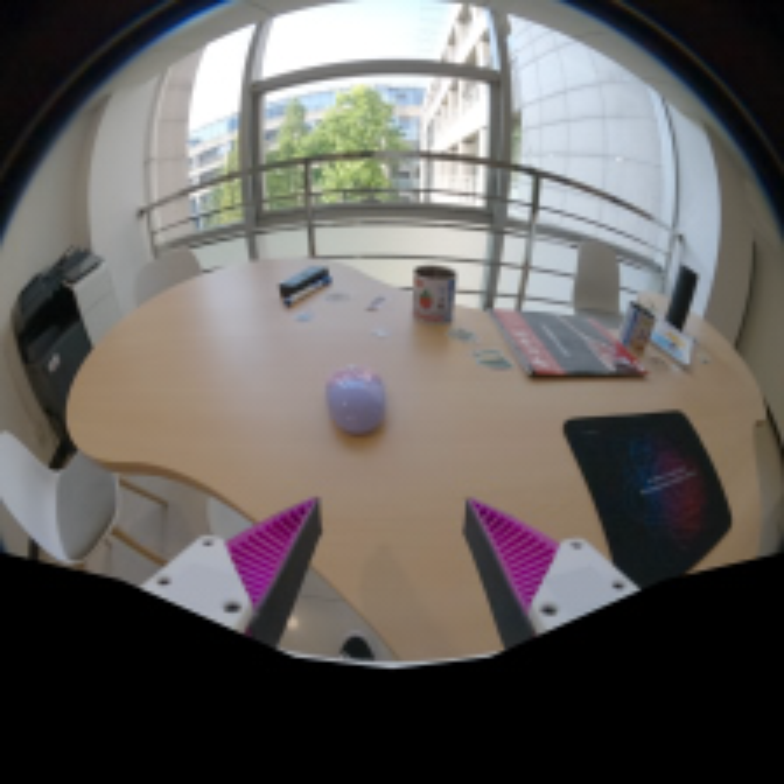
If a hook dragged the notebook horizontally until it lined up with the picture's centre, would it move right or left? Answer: left
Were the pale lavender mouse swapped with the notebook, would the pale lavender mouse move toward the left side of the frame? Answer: no
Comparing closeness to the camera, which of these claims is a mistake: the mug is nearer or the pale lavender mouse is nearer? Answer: the mug is nearer
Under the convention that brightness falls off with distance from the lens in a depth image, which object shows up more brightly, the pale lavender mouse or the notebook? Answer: the pale lavender mouse
